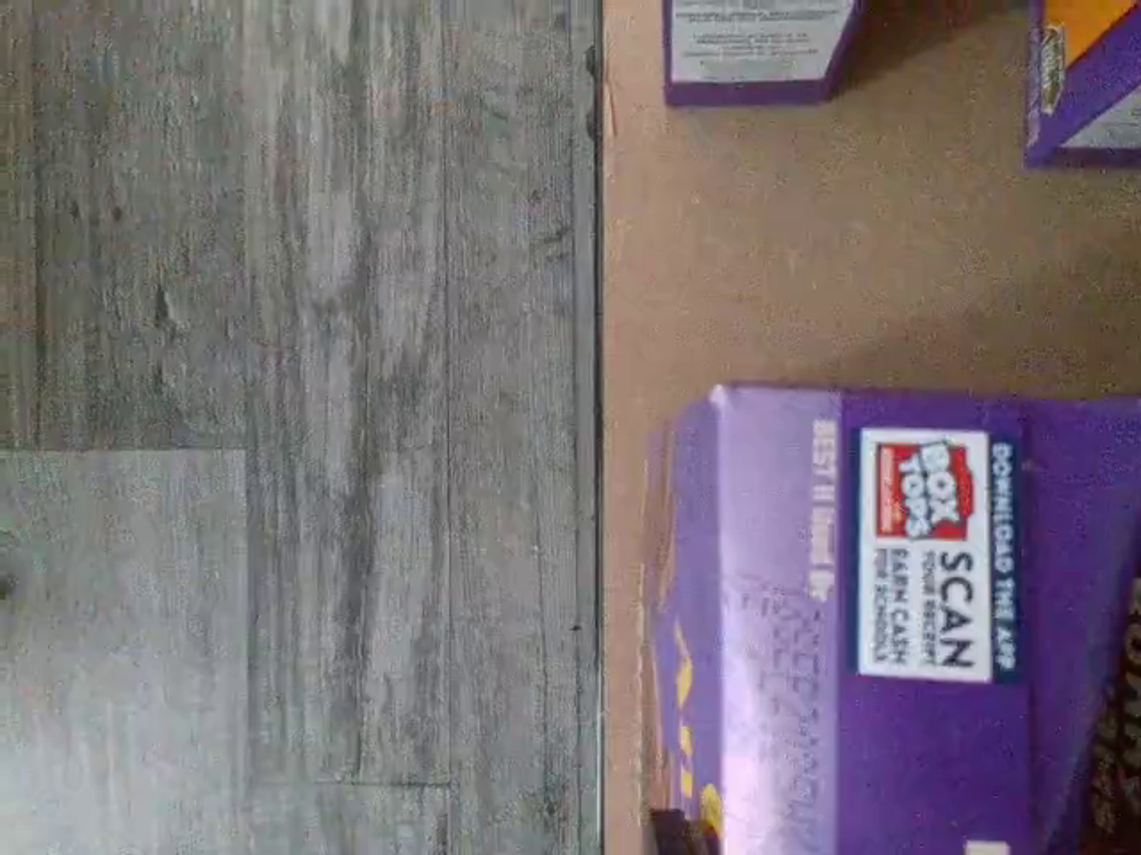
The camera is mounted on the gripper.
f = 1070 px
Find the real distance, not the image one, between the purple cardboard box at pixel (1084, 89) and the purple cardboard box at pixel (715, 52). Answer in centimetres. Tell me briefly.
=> Around 9.1 cm, point to point.
